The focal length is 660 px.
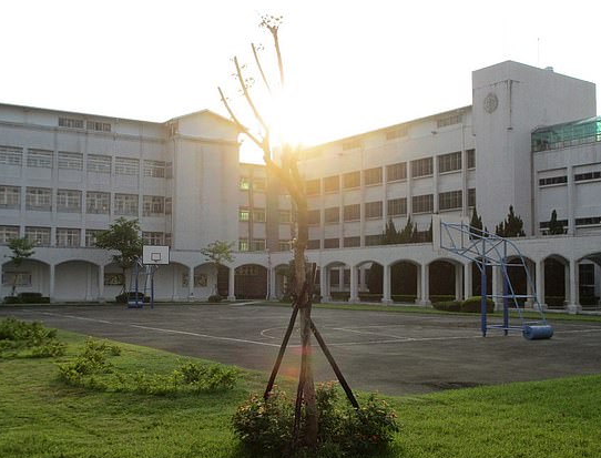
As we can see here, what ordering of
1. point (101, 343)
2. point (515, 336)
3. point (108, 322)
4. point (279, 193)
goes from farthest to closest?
point (279, 193)
point (108, 322)
point (515, 336)
point (101, 343)

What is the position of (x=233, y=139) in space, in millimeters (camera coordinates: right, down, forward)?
(-6718, -8984, 66373)

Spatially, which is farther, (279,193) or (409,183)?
(279,193)

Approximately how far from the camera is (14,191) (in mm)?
56459

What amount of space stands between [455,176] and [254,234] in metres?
24.2

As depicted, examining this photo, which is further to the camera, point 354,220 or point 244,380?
point 354,220

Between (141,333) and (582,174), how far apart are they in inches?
1413

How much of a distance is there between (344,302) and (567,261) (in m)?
20.8

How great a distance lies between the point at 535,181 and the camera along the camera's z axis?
1986 inches

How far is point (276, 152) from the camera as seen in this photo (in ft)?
21.4

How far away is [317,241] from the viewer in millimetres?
70506

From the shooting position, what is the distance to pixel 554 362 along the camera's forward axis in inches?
595

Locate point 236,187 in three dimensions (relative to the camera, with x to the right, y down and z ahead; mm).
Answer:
(-6331, -4068, 65723)

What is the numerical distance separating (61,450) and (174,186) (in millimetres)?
57350

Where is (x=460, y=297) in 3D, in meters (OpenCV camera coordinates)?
(11.97, 5.14, 49.48)

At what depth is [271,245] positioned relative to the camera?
7214cm

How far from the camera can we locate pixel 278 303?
56.1 metres

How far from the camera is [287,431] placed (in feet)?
19.1

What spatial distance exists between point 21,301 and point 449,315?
34302mm

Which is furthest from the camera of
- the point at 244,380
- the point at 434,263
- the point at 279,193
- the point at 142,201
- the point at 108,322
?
the point at 279,193

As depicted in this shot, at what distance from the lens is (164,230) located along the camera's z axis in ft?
207

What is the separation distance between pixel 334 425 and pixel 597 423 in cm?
339

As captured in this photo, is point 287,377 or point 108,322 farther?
point 108,322
